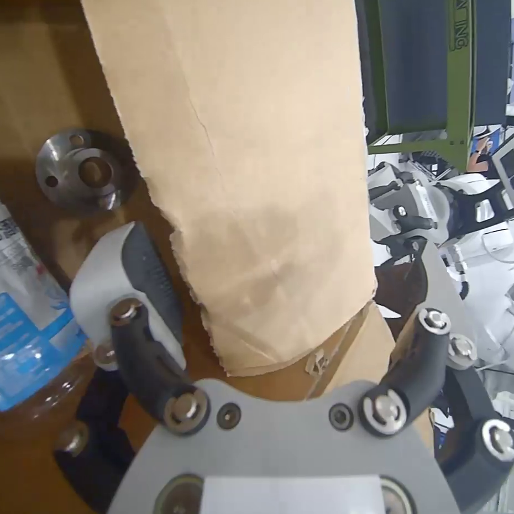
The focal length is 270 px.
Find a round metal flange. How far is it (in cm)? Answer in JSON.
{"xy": [87, 172], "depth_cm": 17.2}
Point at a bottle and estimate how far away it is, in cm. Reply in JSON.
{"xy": [15, 362], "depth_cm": 10.9}
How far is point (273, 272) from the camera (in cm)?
13.4
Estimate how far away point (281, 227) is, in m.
0.131
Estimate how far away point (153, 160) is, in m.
0.098
